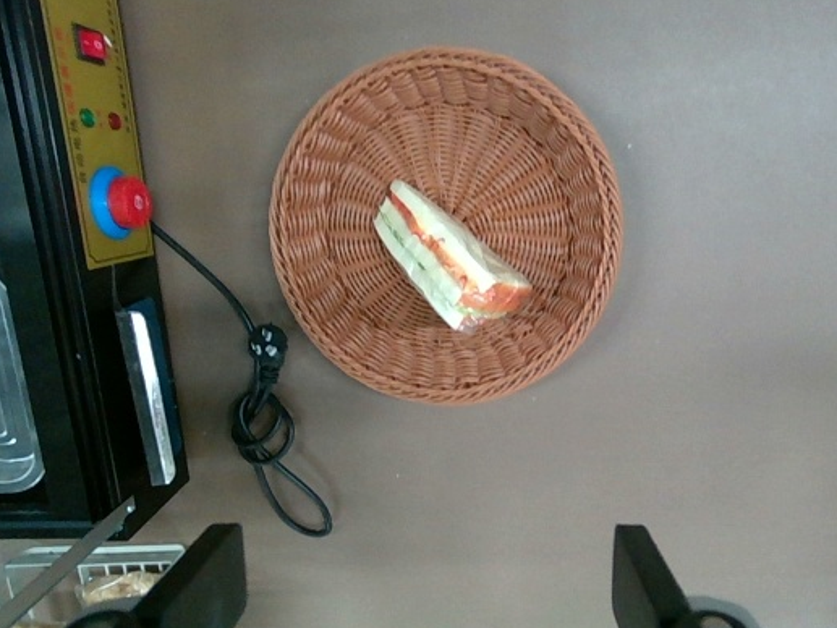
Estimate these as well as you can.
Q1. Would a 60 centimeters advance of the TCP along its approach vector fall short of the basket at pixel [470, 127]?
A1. no

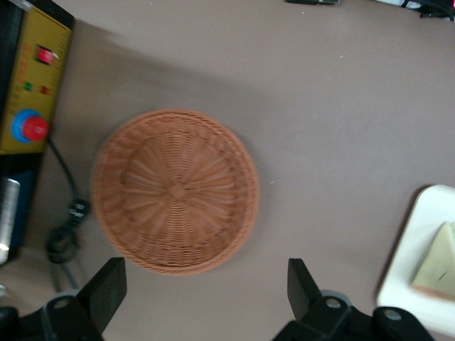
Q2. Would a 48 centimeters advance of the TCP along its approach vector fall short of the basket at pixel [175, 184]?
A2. no

